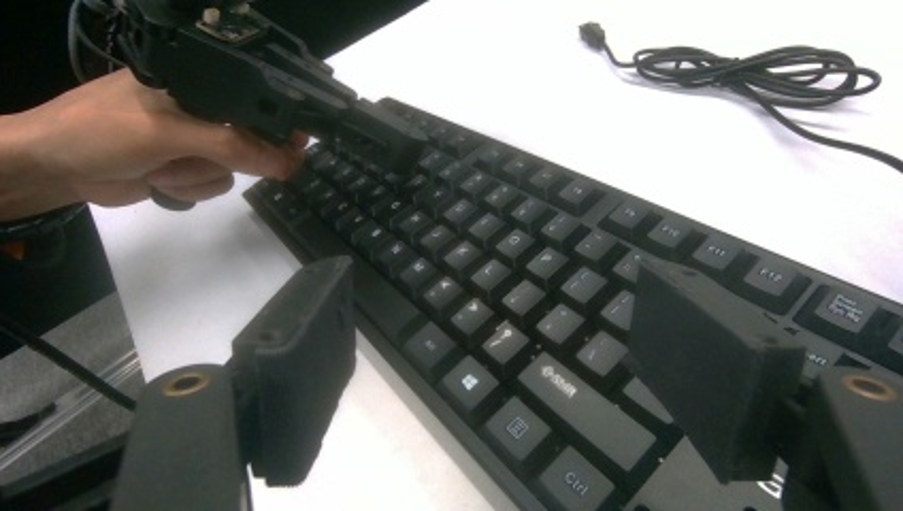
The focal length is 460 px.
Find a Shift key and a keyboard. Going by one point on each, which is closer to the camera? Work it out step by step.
Shift key: at (603, 426), depth ~ 14.1 cm
Keyboard: at (497, 243), depth ~ 21.1 cm
Depths: 14.1 < 21.1
Closer: Shift key
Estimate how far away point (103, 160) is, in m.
0.224
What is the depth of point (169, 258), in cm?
30.5
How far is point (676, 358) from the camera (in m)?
0.085
